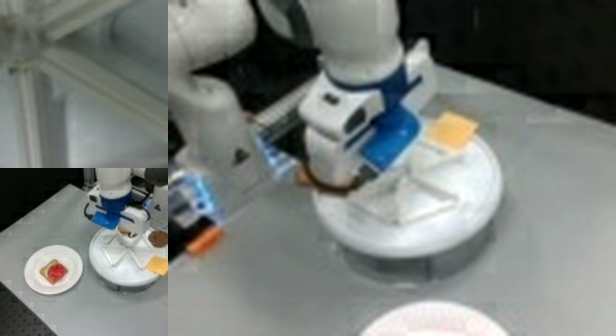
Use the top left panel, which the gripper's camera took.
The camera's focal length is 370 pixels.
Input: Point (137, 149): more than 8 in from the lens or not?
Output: No.
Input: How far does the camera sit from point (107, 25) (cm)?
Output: Around 12.8 cm.
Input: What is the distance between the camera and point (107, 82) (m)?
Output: Looks like 0.124 m.
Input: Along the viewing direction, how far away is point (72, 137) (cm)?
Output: It's about 15.6 cm away.
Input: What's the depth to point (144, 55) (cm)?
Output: 13.5 cm.
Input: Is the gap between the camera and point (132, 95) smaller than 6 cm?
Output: No.
